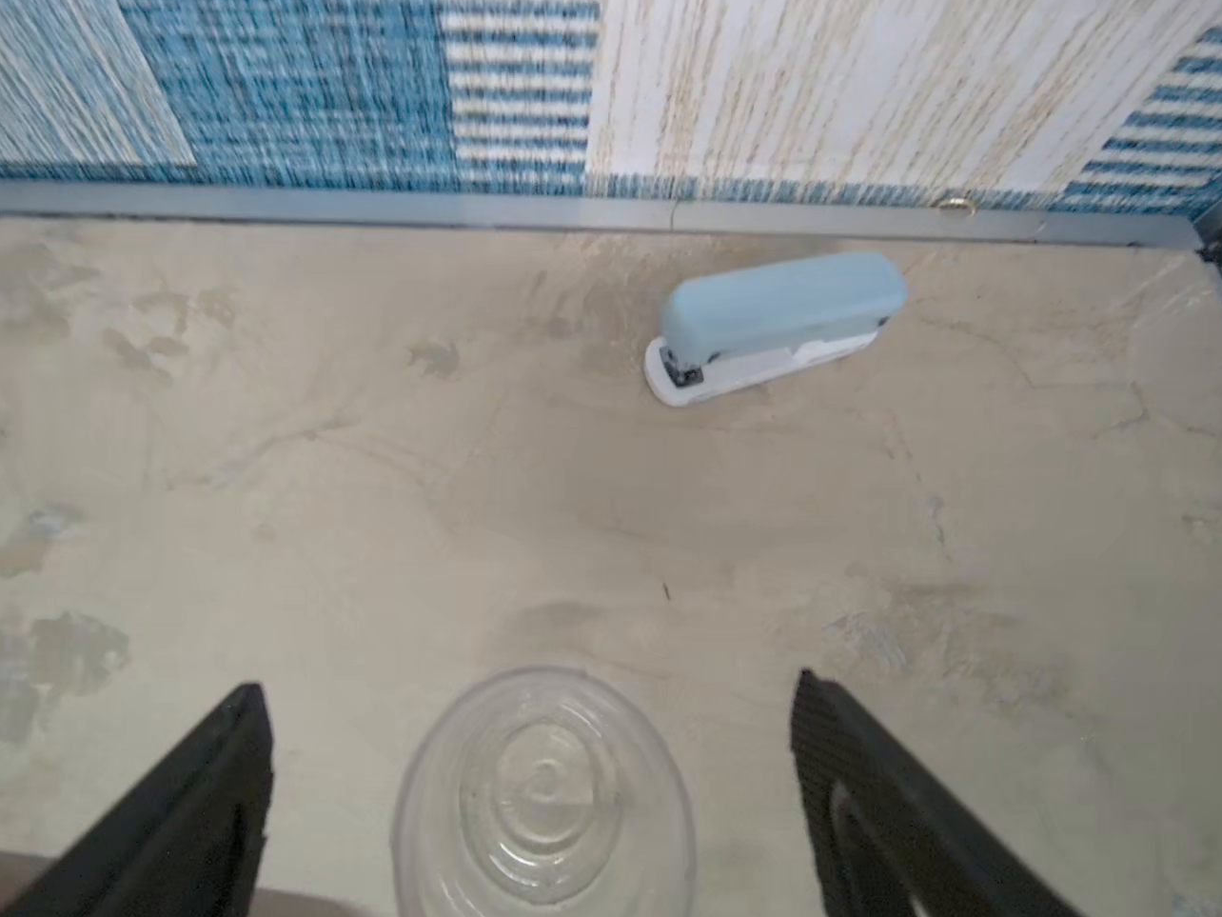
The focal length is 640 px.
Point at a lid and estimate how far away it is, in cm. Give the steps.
Pixel: (543, 819)
Opposite edges: (398, 803), (687, 803)
Size in the image = 687 - 398 = 289 px
Actual size ≈ 9.5 cm
Depth = focal length × actual size / size in the image = 640 × 9.5 / 289 = 21.0 cm
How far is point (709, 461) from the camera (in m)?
0.27
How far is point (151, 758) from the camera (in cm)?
21.5
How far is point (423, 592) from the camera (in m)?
0.24
